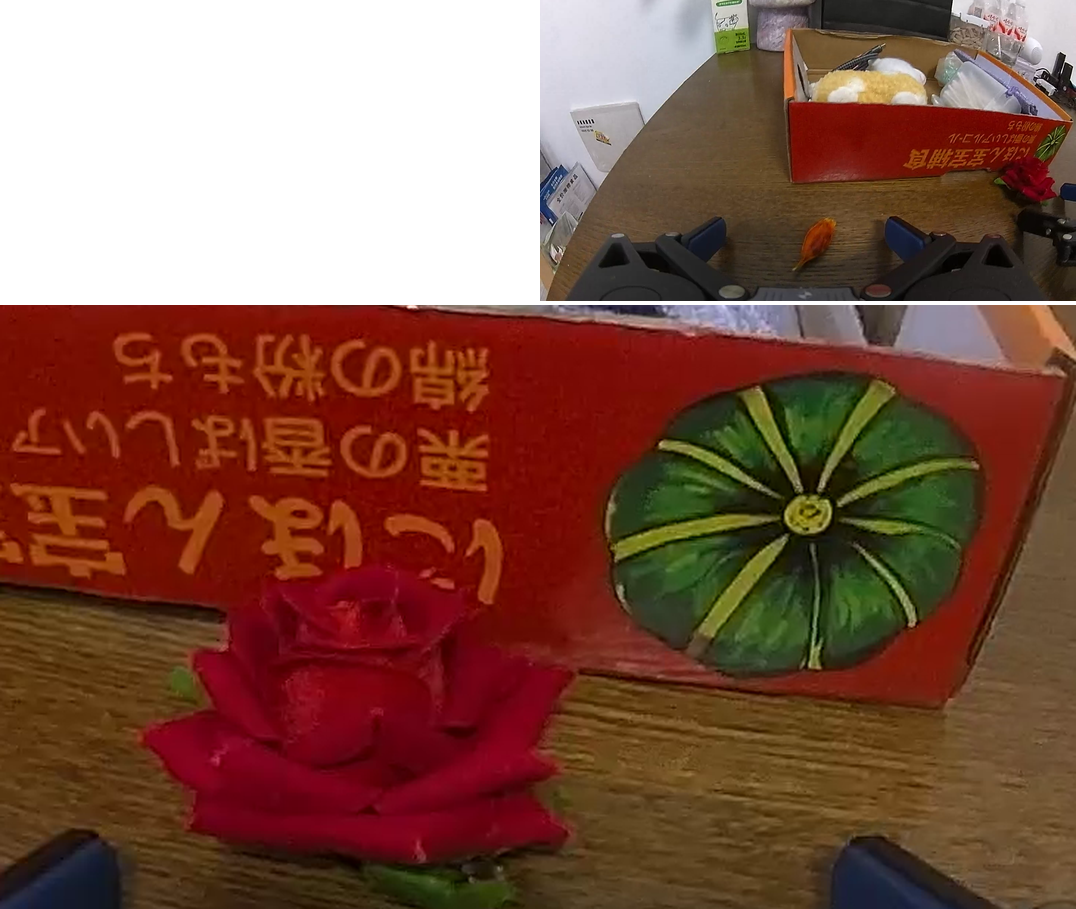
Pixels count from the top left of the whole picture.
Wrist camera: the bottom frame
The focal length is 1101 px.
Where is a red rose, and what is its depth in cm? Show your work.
Pixel: (367, 722)
Opposite edges: (193, 709), (548, 723)
Apparent span = sqrt((548 - 193)**2 + (723 - 709)**2) = 355 px
Real span ~ 5.1 cm
Distance = focal length * real span / apparent span = 1101 * 5.1 / 355 = 15.8 cm
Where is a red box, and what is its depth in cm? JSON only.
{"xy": [124, 464], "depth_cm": 17.8}
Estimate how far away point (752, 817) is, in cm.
17.1
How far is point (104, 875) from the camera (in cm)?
13.1
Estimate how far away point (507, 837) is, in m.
0.148
